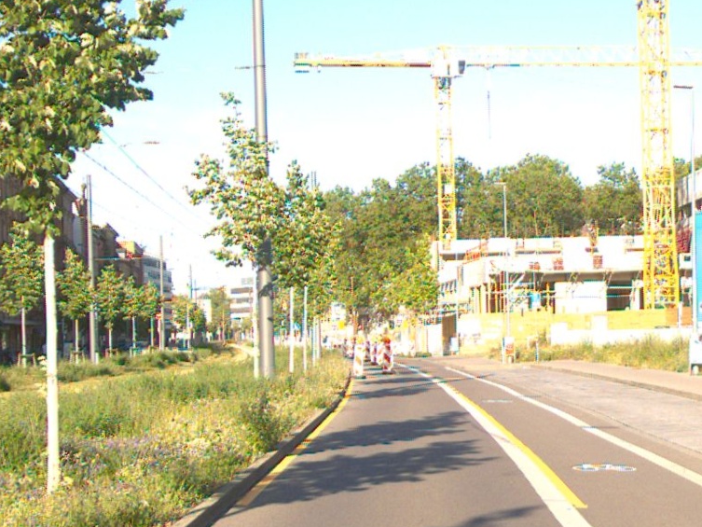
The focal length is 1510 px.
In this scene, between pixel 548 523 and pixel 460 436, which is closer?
pixel 548 523

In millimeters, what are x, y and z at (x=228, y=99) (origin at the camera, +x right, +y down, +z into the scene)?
(-2540, -3256, 31953)

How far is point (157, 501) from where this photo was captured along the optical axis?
12.7m

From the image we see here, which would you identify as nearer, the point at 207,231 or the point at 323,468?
the point at 323,468

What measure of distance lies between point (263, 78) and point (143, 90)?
21.0m

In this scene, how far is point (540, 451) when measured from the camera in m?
20.0

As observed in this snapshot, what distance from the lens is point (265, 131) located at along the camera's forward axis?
35155 mm

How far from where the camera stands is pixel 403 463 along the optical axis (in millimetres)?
18269

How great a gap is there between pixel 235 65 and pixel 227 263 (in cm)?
559

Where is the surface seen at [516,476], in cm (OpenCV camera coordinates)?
(186, 228, 1679)

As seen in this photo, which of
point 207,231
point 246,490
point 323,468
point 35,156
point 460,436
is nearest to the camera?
point 35,156

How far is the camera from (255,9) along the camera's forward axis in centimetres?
3525

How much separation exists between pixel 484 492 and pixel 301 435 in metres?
8.45

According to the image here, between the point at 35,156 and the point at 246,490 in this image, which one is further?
the point at 246,490

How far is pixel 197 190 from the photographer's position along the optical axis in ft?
106

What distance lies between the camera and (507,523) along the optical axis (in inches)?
484

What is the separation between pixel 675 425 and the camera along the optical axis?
25.4 m

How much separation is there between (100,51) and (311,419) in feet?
42.1

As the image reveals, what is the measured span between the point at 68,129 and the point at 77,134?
0.35 feet

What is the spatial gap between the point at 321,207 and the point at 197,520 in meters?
31.5

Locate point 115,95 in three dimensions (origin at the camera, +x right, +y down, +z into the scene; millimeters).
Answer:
(-2130, -1444, 13954)

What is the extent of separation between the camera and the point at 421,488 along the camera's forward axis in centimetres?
1526

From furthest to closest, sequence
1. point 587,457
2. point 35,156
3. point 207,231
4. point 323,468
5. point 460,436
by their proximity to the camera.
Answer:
point 207,231 > point 460,436 > point 587,457 > point 323,468 > point 35,156
